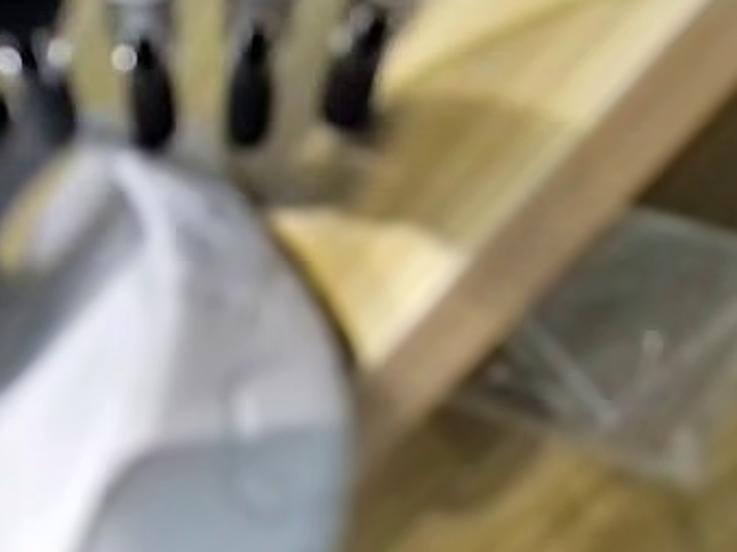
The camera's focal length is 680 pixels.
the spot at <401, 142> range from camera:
152 millimeters
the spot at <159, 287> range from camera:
113 millimeters
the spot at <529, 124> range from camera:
138 millimeters
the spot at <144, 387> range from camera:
110 millimeters
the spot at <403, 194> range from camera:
146 millimeters
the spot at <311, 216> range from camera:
156 millimeters
